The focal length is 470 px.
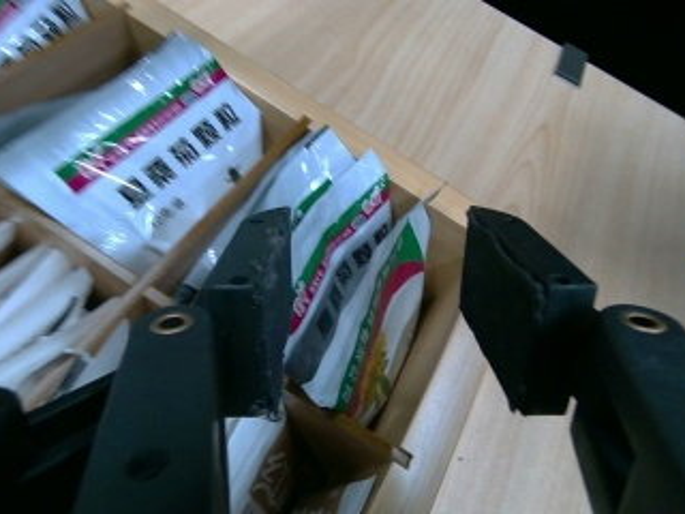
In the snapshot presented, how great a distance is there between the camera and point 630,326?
0.222ft

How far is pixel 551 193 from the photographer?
270 mm

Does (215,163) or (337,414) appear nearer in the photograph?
(337,414)

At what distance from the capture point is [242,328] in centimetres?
7.5

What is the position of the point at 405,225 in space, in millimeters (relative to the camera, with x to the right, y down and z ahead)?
(18, -9, 129)

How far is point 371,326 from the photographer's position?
0.400ft

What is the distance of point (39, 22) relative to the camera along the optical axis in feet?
0.460

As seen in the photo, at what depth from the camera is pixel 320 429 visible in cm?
10.6

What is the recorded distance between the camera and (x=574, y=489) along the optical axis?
0.613 feet

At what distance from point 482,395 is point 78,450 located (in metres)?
0.167

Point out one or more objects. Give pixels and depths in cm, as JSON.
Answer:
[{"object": "divider", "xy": [202, 228], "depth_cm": 11.9}]

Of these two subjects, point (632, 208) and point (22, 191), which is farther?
point (632, 208)

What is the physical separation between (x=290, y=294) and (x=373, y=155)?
58 millimetres

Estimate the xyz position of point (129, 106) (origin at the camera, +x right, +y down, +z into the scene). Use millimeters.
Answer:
(-57, -41, 125)

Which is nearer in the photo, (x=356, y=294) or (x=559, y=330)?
(x=559, y=330)

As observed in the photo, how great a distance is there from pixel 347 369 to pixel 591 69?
34.6 centimetres

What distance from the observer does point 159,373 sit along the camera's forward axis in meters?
0.061
